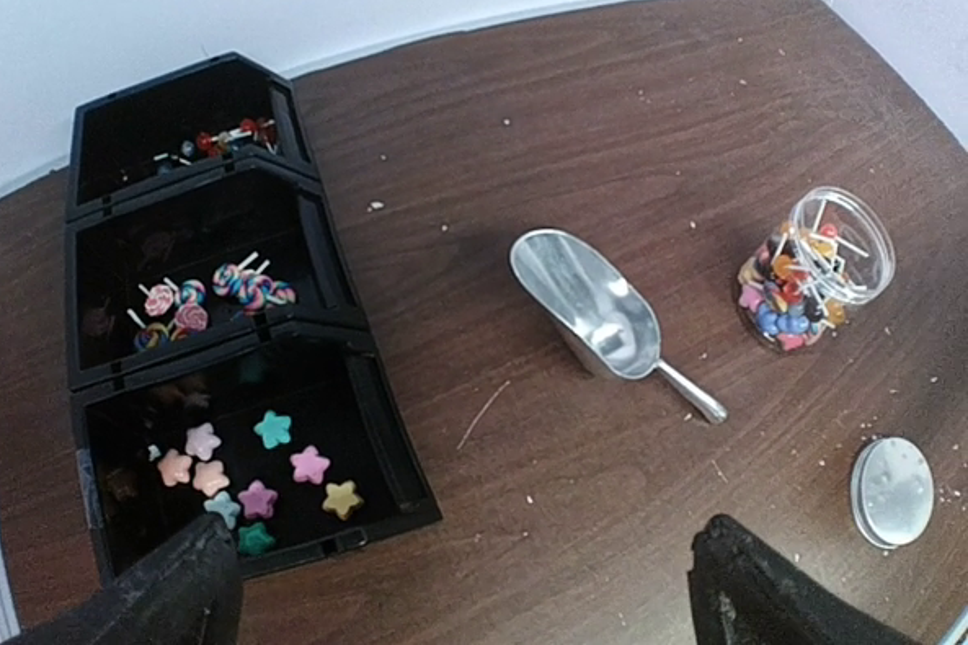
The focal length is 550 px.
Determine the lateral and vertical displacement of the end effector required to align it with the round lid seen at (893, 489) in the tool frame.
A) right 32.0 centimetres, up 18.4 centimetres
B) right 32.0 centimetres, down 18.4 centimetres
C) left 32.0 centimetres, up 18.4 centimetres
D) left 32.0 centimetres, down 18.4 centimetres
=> B
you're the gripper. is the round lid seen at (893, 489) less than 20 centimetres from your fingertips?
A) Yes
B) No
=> B
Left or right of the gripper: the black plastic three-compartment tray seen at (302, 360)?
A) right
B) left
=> B
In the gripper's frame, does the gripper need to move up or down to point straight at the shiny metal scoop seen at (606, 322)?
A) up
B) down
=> B
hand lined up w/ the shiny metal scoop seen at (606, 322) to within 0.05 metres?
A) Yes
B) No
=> B
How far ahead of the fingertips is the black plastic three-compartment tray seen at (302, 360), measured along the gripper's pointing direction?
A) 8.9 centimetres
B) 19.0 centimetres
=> B
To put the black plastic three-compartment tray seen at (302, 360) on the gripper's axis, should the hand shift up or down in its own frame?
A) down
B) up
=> A
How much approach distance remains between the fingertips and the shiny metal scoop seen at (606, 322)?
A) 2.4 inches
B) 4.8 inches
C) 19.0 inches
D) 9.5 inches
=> D
